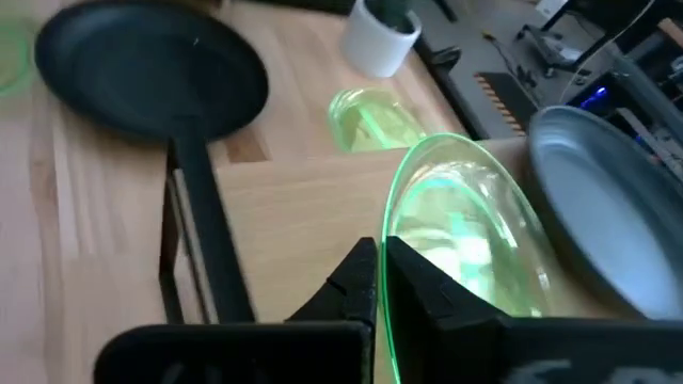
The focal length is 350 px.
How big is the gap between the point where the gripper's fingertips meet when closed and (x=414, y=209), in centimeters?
5.5

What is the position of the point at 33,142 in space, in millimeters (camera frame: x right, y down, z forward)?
(-252, -40, 275)

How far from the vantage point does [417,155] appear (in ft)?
0.542

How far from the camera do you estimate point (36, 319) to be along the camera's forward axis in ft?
0.728

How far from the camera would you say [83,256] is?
25.0 cm

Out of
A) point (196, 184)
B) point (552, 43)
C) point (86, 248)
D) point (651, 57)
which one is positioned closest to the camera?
point (196, 184)

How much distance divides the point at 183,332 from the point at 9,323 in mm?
275

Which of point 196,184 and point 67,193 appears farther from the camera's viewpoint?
point 67,193

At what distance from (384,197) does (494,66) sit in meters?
2.970

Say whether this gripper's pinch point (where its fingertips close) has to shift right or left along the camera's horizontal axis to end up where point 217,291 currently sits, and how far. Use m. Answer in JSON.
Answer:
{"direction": "left", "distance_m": 0.050}

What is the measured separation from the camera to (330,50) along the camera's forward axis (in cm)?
50.6

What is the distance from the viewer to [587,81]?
8.951 ft

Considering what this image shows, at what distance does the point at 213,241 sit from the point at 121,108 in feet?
0.908

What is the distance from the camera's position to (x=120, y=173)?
0.954 ft

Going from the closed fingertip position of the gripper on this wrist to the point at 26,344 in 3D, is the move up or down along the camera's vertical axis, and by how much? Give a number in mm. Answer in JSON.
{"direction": "down", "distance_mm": 76}

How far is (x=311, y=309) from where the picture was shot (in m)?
0.063

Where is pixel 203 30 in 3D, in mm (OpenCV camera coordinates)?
(-167, -187, 398)

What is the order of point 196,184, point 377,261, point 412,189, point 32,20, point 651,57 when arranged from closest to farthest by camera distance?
point 377,261, point 196,184, point 412,189, point 32,20, point 651,57

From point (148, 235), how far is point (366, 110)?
30.5 centimetres

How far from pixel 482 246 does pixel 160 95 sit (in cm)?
32.8

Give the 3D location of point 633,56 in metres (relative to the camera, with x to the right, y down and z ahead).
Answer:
(2.031, -0.974, 2.454)

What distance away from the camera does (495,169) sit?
184mm

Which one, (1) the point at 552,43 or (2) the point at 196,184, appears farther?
(1) the point at 552,43

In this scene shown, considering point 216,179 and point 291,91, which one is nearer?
point 216,179

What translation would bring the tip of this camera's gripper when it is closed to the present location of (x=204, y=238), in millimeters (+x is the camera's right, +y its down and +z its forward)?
(-57, -4, 3)

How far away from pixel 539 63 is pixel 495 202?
3.625 m

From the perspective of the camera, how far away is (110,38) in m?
0.347
